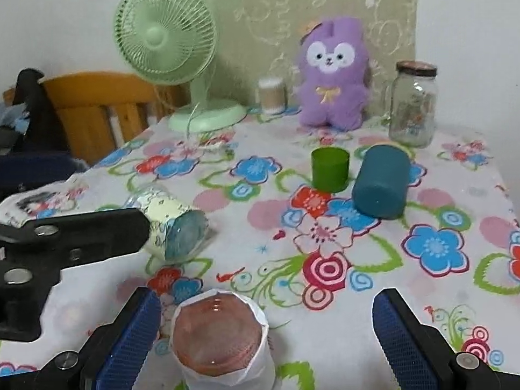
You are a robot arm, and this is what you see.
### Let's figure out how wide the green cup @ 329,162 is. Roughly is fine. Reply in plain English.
That'd be about 47 millimetres.

